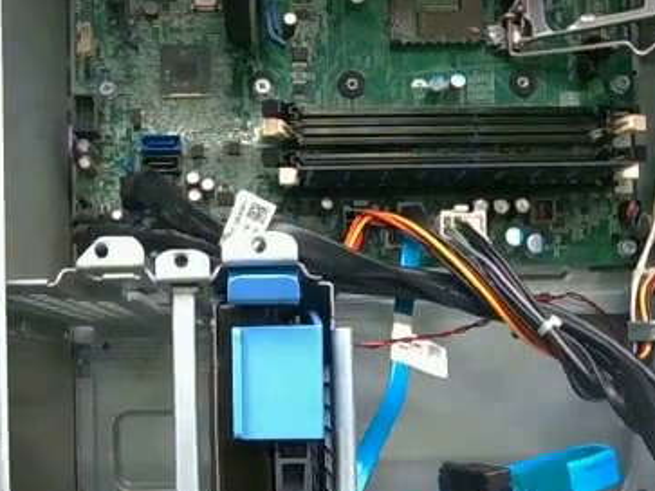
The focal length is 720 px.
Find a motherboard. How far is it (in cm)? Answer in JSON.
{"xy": [307, 60], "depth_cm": 30.8}
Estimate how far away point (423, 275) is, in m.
0.26
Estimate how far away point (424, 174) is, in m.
0.28
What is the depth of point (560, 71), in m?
0.31
